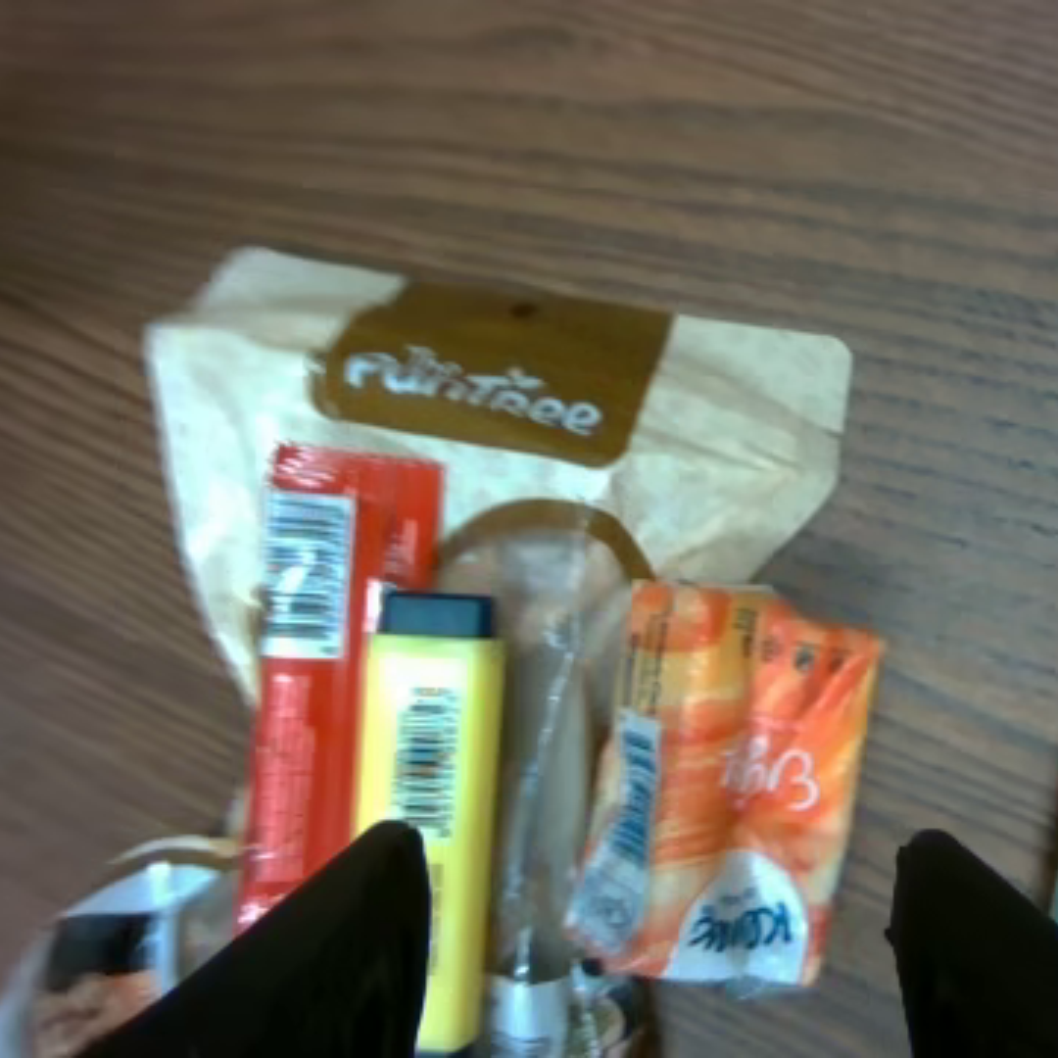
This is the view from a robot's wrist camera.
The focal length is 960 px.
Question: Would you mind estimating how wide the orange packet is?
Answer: 0.049 m.

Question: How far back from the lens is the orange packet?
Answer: 0.181 m.

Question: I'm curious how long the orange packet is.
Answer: 0.074 m.

